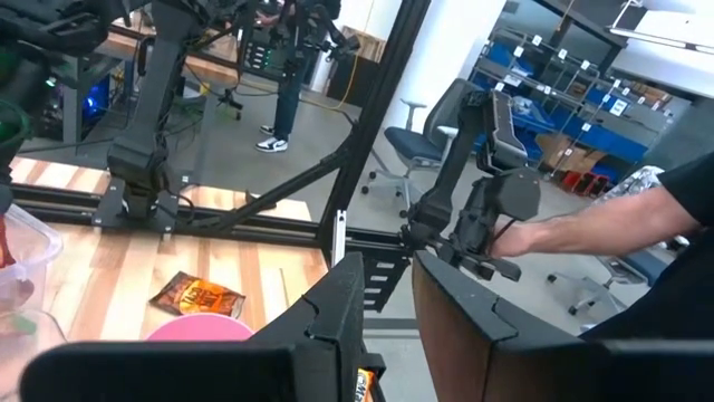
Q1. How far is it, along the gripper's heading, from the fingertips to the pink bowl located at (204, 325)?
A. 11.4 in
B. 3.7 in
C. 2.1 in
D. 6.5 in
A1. A. 11.4 in

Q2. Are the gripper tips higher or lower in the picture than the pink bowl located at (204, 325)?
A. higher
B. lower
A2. A. higher

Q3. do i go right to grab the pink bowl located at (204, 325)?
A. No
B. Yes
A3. A. No

